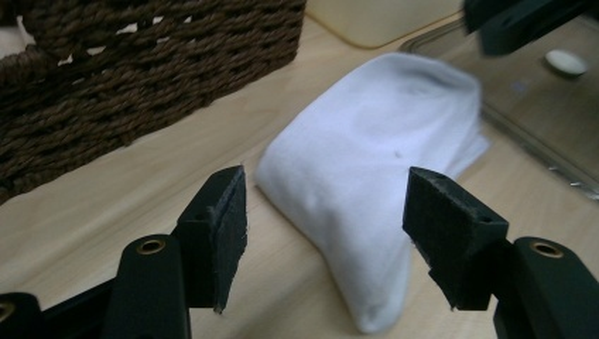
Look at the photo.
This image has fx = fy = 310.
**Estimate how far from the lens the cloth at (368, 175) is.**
I'd say 0.149 metres.

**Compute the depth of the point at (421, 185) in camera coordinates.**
Estimated at 0.089 metres.

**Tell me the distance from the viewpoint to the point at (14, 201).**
Roughly 0.139 metres from the viewpoint.

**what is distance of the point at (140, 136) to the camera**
Its depth is about 0.169 metres.

